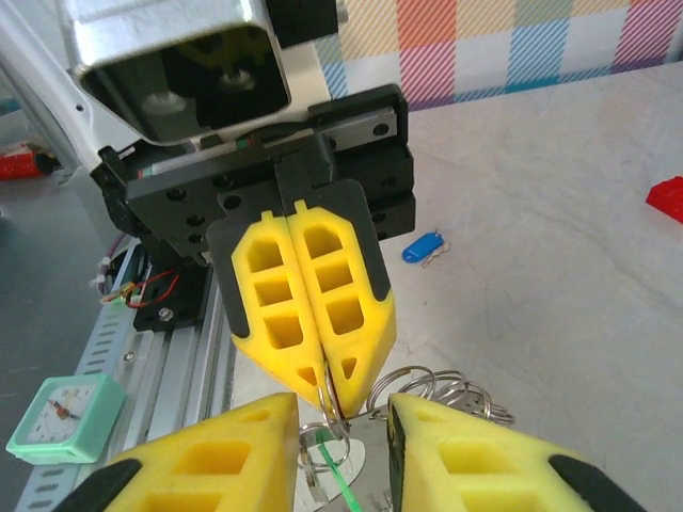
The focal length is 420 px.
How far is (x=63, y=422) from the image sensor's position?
1.044ft

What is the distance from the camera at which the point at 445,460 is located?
0.07 metres

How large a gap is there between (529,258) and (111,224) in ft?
1.68

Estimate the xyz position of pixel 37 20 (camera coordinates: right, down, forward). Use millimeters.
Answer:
(-229, -182, 320)

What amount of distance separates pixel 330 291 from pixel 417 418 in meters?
0.06

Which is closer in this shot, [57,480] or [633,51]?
[57,480]

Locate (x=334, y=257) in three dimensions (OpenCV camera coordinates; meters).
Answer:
(-0.001, 0.000, 0.127)

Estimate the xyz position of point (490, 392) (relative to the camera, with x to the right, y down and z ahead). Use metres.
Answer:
(0.115, 0.100, 0.311)

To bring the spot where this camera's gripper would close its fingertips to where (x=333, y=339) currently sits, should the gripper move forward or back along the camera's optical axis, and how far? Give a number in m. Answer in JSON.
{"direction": "forward", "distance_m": 0.030}

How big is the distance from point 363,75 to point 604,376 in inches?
21.34

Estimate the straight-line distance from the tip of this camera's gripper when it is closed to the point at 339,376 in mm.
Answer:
29

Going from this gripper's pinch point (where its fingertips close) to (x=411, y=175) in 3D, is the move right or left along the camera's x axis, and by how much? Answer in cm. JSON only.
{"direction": "right", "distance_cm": 2.9}

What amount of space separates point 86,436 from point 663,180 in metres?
0.59

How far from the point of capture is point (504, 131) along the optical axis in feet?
1.86

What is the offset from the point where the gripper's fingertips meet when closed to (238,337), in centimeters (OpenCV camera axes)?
(-3.1, -1.1, 3.2)

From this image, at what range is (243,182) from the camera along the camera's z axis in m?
0.15

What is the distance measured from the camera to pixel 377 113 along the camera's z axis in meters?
0.15

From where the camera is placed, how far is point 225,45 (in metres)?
0.09

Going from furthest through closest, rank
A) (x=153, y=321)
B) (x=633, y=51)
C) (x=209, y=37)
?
(x=633, y=51) → (x=153, y=321) → (x=209, y=37)

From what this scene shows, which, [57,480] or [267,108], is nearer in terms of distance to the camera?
[267,108]

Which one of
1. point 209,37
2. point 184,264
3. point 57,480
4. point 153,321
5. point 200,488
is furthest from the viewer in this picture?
point 184,264

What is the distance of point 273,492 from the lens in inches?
2.50

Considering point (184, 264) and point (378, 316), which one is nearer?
point (378, 316)

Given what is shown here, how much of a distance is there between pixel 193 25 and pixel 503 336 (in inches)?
12.93

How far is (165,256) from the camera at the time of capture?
1.419 ft

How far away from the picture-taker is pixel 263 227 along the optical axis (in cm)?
13.1

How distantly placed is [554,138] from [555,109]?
80 millimetres
